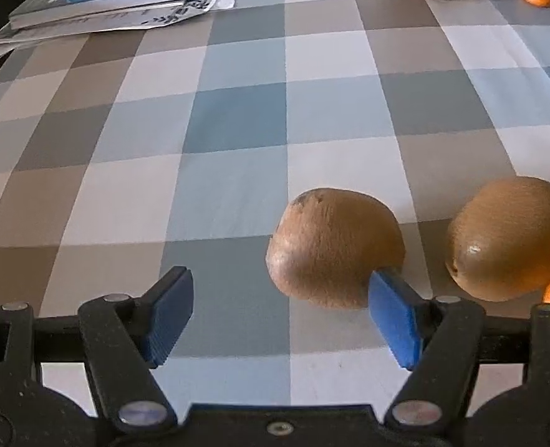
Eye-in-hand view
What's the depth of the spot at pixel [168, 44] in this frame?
about 36.7 cm

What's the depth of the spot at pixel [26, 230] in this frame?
about 25.4 cm

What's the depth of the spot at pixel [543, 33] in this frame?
about 32.0 cm

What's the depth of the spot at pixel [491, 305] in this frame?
about 19.1 cm

